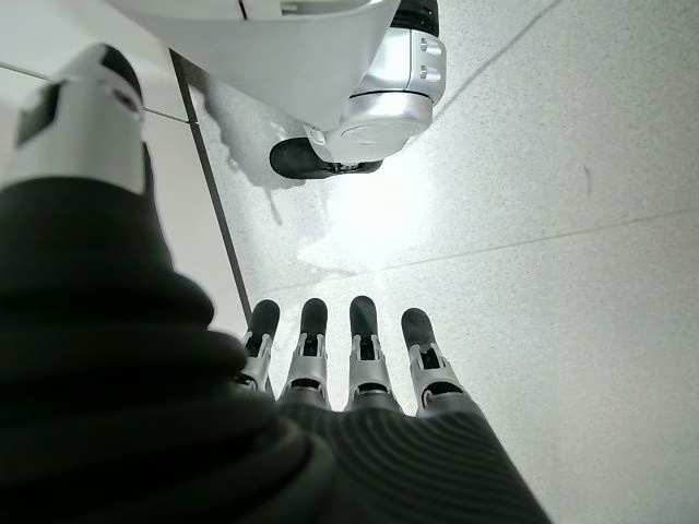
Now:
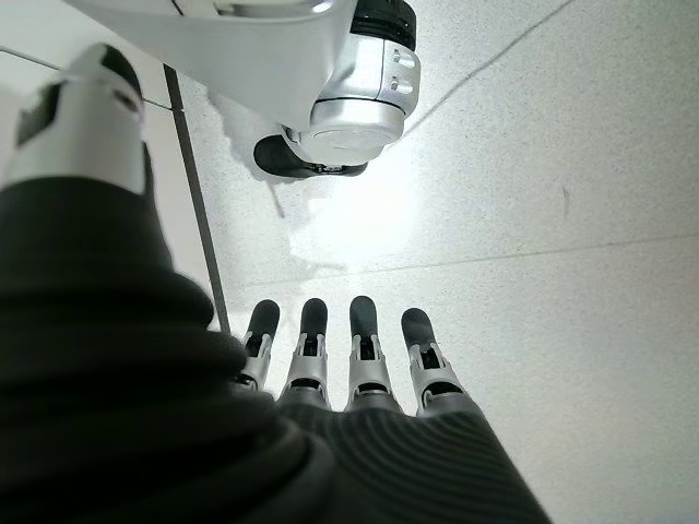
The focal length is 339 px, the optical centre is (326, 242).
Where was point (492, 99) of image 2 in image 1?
[505, 83]
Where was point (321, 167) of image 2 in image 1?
[338, 166]
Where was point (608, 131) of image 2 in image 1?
[627, 105]
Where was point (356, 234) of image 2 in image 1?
[376, 230]
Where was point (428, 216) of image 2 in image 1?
[448, 207]
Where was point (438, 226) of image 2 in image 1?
[459, 216]
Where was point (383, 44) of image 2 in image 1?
[410, 34]
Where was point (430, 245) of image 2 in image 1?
[452, 235]
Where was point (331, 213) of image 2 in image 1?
[349, 211]
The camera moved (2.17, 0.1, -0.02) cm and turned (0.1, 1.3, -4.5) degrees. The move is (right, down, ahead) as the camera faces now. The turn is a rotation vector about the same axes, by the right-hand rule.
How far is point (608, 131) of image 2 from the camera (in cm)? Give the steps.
Match in image 1: (627, 105)
Lens distortion: too large to triangulate
Depth by eye ≈ 54.9 cm
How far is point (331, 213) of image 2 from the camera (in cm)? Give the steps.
Match in image 1: (349, 211)
Lens distortion: small
With the camera's turn undone = (349, 211) rotated by (-0.1, -1.3, 4.5) degrees = (344, 213)
Disparity in x = 344 − 331 = 13 px
Pixels from centre = 344 − 326 = 18 px
Depth = (focal length × move right − pixels from centre × move ahead) ÷ disparity = (339 × 2.17 − 18 × (-0.02)) ÷ 13 = (735.63 − (-0.36)) ÷ 13 = 735.99 ÷ 13 = 56.6 cm
